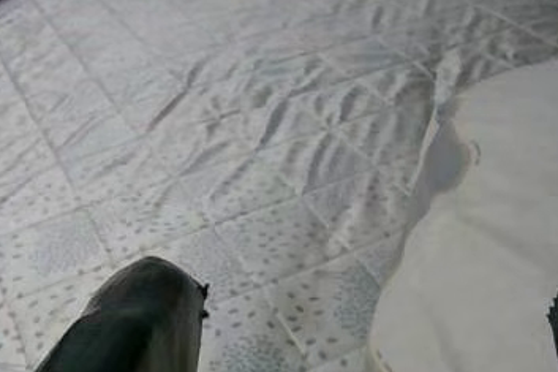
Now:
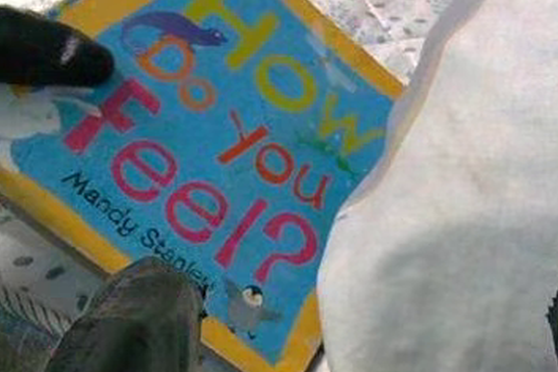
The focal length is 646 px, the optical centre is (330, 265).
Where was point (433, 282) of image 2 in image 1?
out of view
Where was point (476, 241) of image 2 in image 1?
out of view
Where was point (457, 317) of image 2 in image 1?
out of view
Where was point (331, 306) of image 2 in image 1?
out of view
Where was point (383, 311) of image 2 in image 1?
out of view
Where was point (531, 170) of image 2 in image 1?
out of view
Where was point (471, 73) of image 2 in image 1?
out of view
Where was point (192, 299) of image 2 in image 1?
on the gripper
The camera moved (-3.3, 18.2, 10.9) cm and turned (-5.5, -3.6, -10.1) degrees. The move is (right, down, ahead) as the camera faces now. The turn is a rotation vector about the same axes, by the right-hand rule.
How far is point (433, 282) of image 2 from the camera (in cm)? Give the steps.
In image 1: out of view, so can't triangulate
Depth ≈ 19.0 cm
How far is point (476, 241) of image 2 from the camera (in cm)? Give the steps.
In image 1: out of view, so can't triangulate
Depth ≈ 18.1 cm
